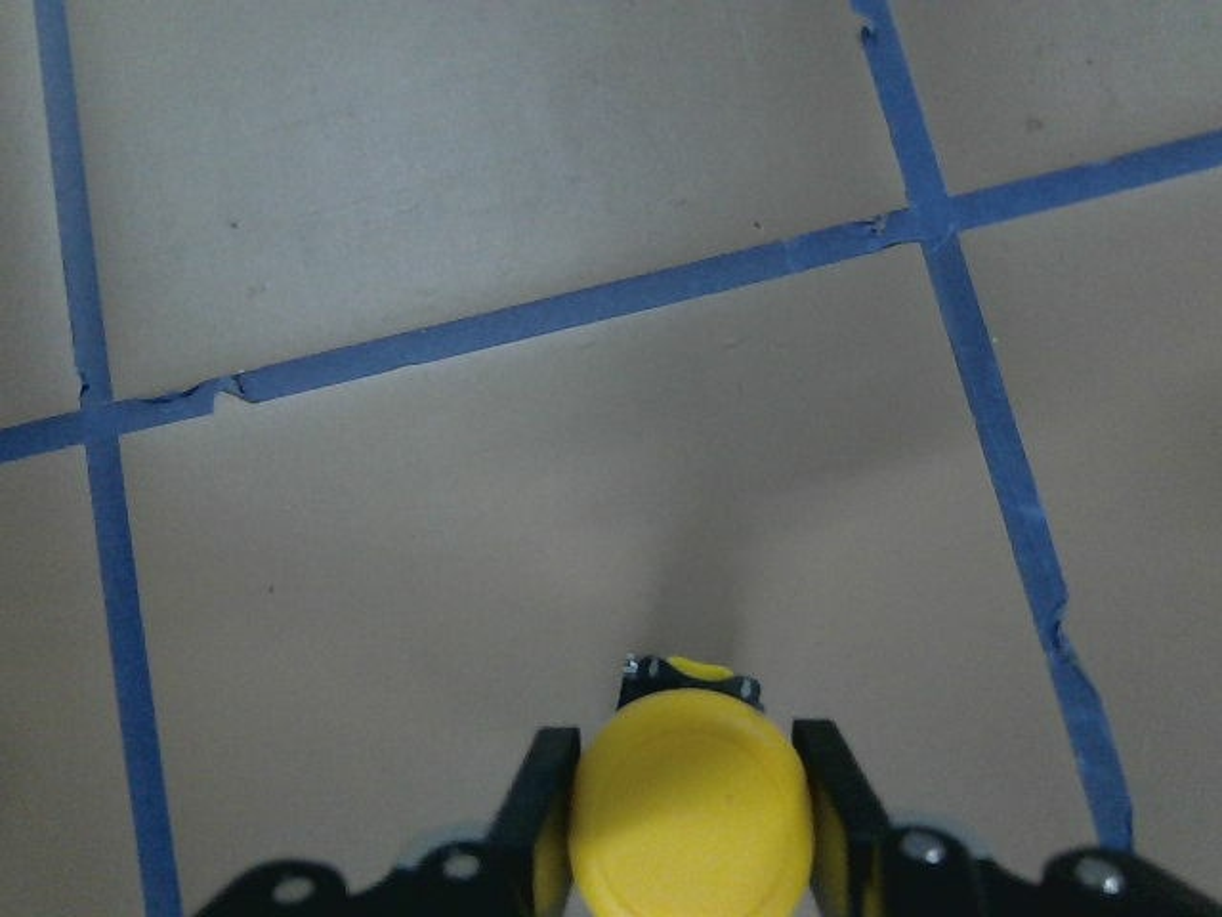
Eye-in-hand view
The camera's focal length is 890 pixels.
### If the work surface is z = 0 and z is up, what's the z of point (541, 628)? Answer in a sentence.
Measured up from the work surface, point (541, 628) is at 0 millimetres.

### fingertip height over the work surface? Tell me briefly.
The fingertips are 69 millimetres off the work surface.

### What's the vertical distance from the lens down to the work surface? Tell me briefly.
The lens's height over the work surface is 236 millimetres.

